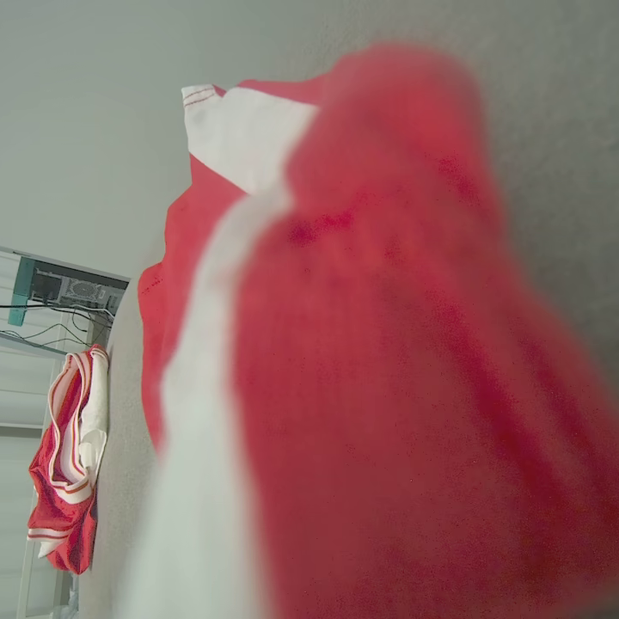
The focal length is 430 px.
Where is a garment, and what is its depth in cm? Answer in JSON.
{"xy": [64, 469], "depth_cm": 41.9}
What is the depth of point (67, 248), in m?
0.932
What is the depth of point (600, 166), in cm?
8.1
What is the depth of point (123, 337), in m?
0.443
